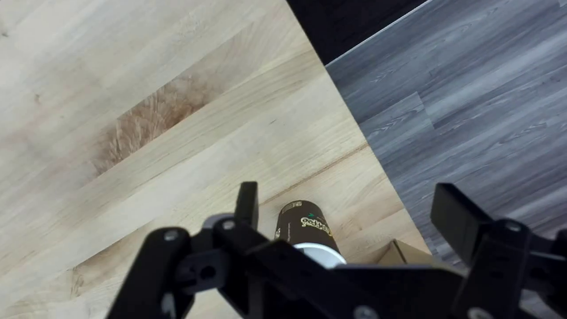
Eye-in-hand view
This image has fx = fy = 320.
- Let me know whether the cup at x=305, y=223 is farther from the camera than 15 cm.
- Yep.
- Estimate depth: point x=84, y=79.
- Along the camera's viewing axis, point x=84, y=79 is 35.6 cm out.
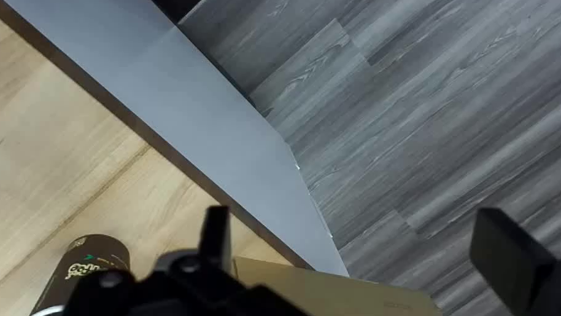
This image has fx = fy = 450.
- Let me know whether the cardboard box at x=346, y=292 is farther from the camera than 84 cm.
- Nope.
- Estimate depth: point x=319, y=63.
- Along the camera's viewing axis, point x=319, y=63 is 134.1 cm out.
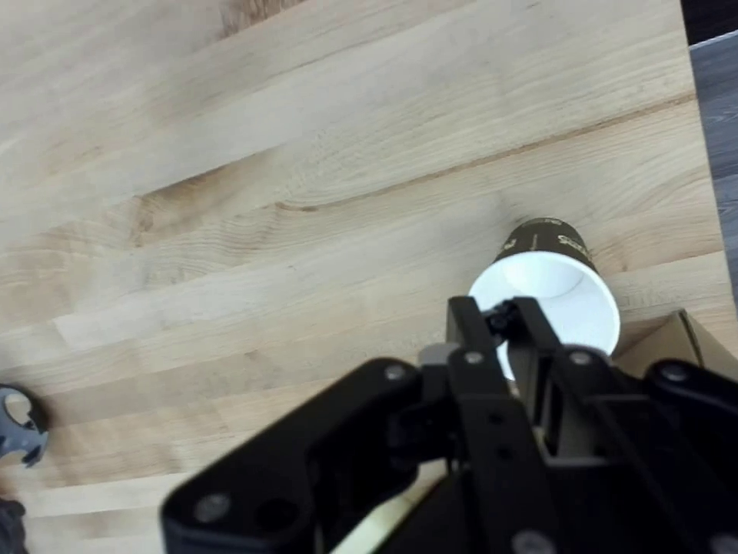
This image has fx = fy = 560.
- Let me know whether point x=681, y=244 is farther from the camera than 60 cm.
- Nope.
- Estimate depth: the marker at x=504, y=322.
- Along the camera's viewing axis, the marker at x=504, y=322 is 16.4 cm out.
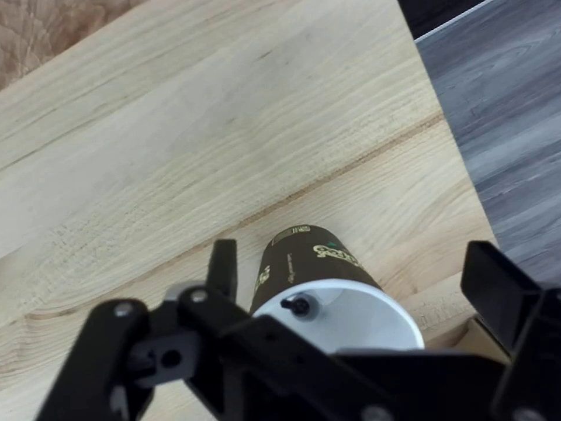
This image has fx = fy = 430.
- Let me know whether point x=545, y=202 is farther from the camera than 50 cm.
- Yep.
- Estimate depth: point x=17, y=326.
- Along the camera's viewing axis, point x=17, y=326 is 30.2 cm out.
